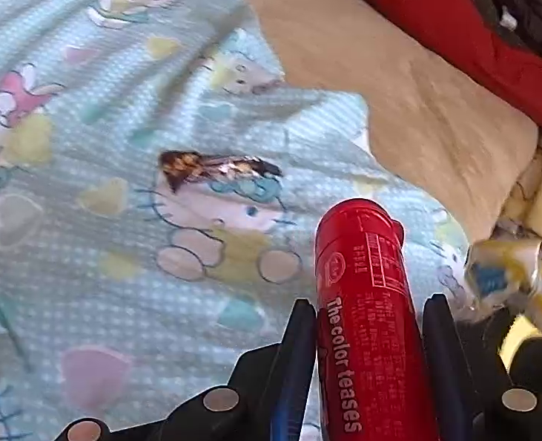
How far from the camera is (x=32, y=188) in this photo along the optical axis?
23.4cm

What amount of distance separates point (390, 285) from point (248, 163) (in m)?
0.218

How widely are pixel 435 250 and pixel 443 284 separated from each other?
2.9cm

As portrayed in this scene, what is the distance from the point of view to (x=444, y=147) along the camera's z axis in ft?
1.638

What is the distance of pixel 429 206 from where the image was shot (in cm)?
36.8

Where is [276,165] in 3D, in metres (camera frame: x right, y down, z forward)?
(0.004, -0.039, 0.324)

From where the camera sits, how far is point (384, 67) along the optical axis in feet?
1.912

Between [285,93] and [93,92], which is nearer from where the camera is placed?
[93,92]

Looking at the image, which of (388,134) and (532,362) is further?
(388,134)

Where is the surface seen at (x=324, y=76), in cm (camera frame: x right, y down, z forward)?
(5.6, -15.8, 48.4)

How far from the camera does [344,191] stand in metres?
0.336

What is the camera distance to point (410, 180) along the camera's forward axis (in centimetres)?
41.5

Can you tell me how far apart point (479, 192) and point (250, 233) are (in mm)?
316

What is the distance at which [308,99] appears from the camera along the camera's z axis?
0.359 metres

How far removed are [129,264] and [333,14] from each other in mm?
545

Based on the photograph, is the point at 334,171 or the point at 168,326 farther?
the point at 334,171

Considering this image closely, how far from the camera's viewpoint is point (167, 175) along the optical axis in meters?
0.289
